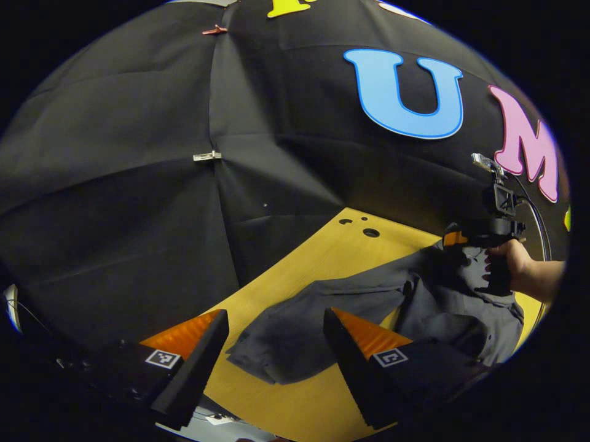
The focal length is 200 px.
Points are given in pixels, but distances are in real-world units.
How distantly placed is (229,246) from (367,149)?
0.630 metres

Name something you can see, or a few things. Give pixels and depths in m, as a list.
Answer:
- yellow counter (312, 258): 0.474 m
- dark grey garment (373, 313): 0.290 m

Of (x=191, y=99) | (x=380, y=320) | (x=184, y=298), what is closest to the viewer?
(x=380, y=320)

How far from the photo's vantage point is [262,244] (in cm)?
78.2

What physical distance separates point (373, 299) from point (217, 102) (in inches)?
31.03

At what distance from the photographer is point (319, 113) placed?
53.2 centimetres

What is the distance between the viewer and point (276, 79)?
513 mm

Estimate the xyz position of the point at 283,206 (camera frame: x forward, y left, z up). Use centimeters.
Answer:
(75.5, 4.3, 6.3)

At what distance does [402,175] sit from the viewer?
51.7cm

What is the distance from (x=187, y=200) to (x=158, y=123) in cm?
31.5

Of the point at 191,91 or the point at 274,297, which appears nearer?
the point at 274,297

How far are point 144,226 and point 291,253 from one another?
47.1 centimetres

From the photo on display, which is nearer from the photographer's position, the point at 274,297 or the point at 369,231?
the point at 274,297

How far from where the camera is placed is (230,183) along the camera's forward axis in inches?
26.39

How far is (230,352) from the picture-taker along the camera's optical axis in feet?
0.722

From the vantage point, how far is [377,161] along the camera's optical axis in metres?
0.537

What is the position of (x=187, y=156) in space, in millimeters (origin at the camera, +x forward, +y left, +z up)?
(539, 345, 241)

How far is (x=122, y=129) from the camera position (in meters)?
0.342
